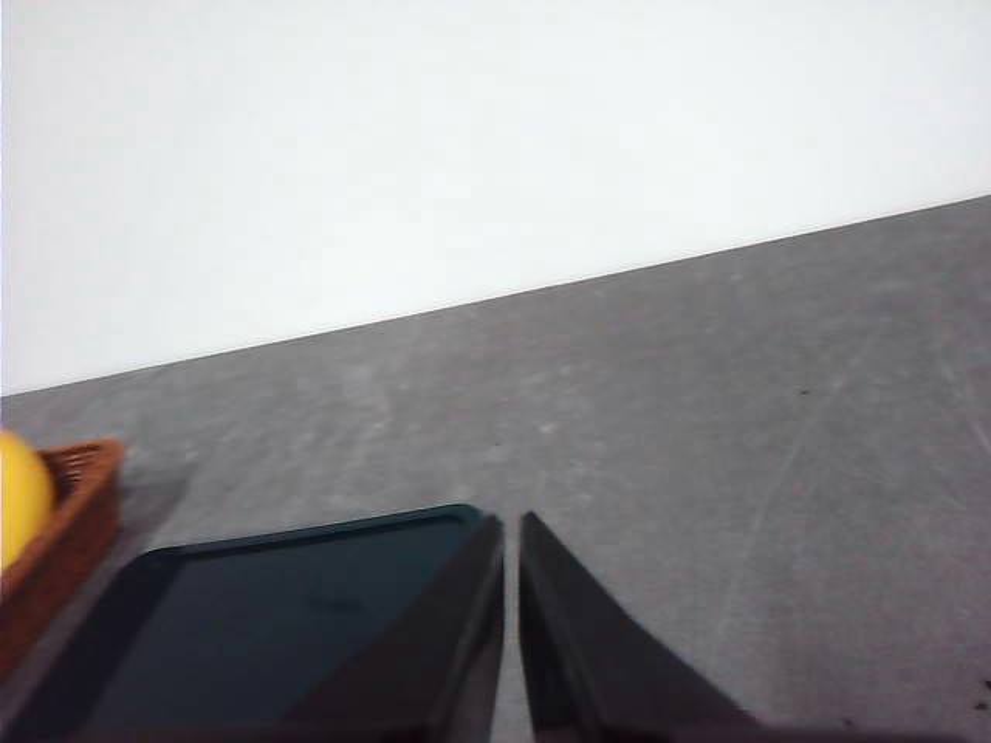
Question: Determine how far the end effector tips are from the black tray at [281, 621]. Measure in cm. Leave out the unit.
Answer: 34.3

